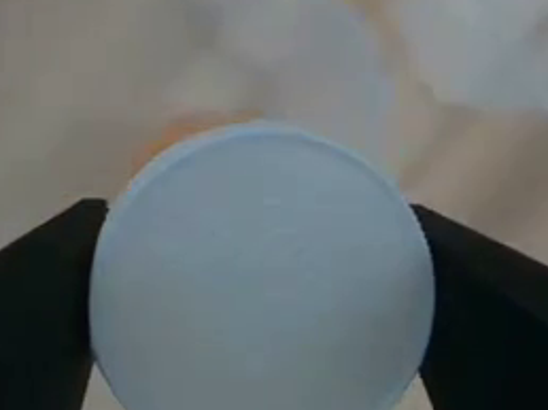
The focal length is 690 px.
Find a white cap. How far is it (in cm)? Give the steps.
Pixel: (264, 285)
Opposite edges: (92, 295), (432, 295)
Size in pixels = 432 - 92 = 340 px
Physical size ≈ 4.4 cm
Distance from the camera = focal length · physical size / size in pixels = 690 · 4.4 / 340 = 8.9 cm
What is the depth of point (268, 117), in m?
0.250
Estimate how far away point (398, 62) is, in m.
0.256
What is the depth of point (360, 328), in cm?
8.7
